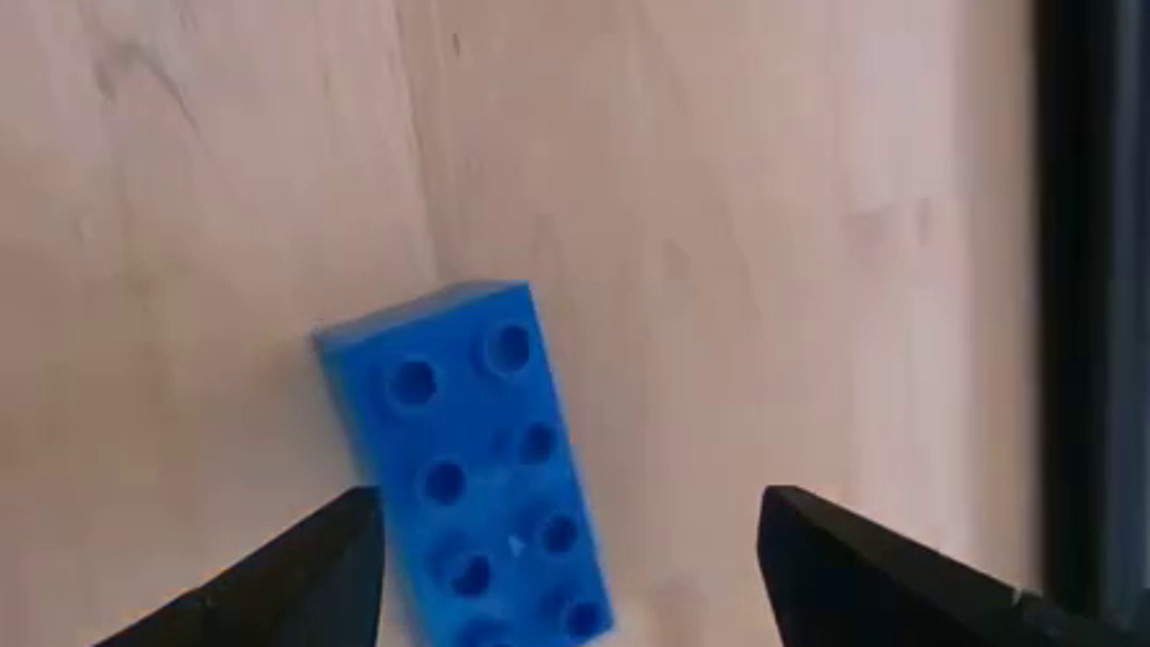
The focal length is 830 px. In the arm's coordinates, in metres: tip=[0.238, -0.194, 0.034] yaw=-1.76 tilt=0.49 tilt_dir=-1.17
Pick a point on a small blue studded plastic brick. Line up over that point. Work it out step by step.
Small blue studded plastic brick: pixel (440, 368)
Where the gripper would land: (504, 482)
Offset right in the picture ≈ -0.011 m
Offset up in the picture ≈ 0.018 m
Picture right, in the arm's axes = (cos(yaw), sin(yaw)) = (cos(-1.76), sin(-1.76)) = (-0.188, -0.982)
Picture up, in the arm's axes = (-sin(yaw), cos(yaw)) = (0.982, -0.188)
Move = offset right * picture right + offset up * picture up = -0.011 * (-0.188, -0.982) + 0.018 * (0.982, -0.188) = (0.020, 0.007) m
Goal = tip + move = (0.238, -0.194) + (0.020, 0.007) = (0.258, -0.187) m
Distance to move = sqrt(0.020^2 + 0.007^2) = 0.021 m
Lined up to begin with (within 0.02 m)? 0.021 >= 0.02, so no
